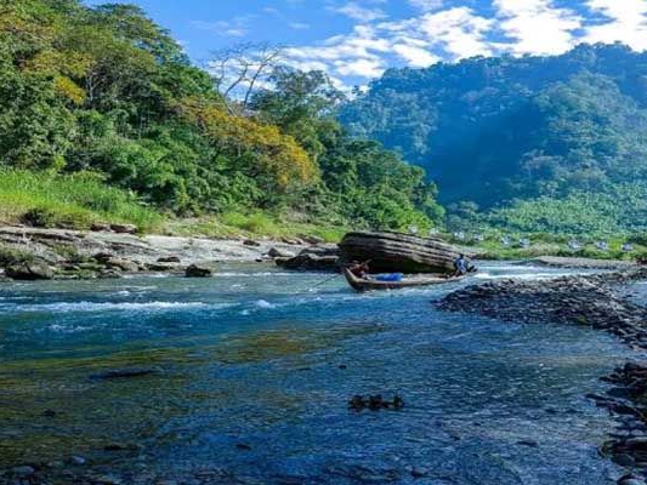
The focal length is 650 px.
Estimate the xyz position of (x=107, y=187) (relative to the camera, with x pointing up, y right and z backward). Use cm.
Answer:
(343, -1343, -4066)

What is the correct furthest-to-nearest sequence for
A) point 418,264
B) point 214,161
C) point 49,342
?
point 214,161
point 418,264
point 49,342

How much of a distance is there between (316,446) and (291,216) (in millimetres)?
59502

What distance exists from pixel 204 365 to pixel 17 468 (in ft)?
16.0

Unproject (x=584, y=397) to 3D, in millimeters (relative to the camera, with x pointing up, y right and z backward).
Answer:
(-2046, 3449, -8457)

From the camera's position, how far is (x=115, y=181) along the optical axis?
4323cm

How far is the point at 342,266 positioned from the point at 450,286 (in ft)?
16.0

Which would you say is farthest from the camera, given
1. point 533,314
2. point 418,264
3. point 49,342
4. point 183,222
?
point 183,222

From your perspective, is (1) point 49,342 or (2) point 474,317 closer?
(1) point 49,342

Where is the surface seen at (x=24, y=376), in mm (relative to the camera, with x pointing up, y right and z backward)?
(-2026, -4506, -9909)

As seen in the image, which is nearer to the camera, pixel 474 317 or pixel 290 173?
pixel 474 317

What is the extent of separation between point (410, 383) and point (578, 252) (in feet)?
180

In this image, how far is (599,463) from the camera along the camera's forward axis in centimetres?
611

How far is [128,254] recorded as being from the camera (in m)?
31.1

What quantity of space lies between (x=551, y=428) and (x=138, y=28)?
6204 cm

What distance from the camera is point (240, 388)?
9.23m

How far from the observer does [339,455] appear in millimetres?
6514

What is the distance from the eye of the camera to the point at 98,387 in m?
9.21

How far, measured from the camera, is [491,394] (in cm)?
875

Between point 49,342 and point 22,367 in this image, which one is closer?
point 22,367

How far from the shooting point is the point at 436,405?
825cm

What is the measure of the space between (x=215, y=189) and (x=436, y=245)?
2632 cm

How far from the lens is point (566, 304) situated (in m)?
17.4
